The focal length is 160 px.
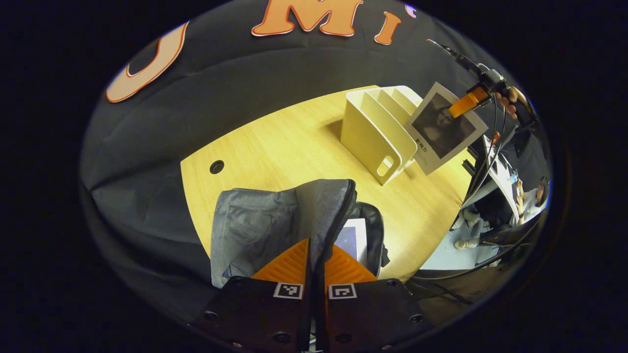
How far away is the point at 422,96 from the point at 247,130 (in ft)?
3.466

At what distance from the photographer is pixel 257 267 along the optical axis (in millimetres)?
287

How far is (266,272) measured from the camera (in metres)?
0.082

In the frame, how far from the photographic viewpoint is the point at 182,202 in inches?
20.86

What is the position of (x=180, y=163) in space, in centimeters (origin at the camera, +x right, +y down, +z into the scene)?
(-56.0, -8.1, 48.0)

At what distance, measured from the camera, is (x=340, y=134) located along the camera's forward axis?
52.0 cm

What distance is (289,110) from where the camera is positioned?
1.929ft

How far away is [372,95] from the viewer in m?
0.390

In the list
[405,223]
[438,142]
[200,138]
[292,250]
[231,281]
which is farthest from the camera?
[200,138]

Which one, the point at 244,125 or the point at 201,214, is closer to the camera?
the point at 201,214

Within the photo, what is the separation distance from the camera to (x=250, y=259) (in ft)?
0.971

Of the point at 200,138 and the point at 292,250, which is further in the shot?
the point at 200,138

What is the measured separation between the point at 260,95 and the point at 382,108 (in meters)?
0.399

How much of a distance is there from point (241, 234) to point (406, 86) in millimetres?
1123

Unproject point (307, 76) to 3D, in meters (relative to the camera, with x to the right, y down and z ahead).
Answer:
(-0.021, -0.444, 0.466)

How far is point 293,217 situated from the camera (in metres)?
0.352

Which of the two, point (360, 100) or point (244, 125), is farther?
point (244, 125)

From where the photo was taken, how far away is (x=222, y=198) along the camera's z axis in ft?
1.184

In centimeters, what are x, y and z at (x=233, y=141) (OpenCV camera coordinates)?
(-29.6, -16.6, 50.9)

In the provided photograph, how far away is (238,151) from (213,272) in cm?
42.9

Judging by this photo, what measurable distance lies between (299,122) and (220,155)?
32.0 cm

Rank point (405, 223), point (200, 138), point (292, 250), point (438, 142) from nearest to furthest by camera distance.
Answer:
point (292, 250) < point (438, 142) < point (405, 223) < point (200, 138)

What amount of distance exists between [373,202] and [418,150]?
210mm
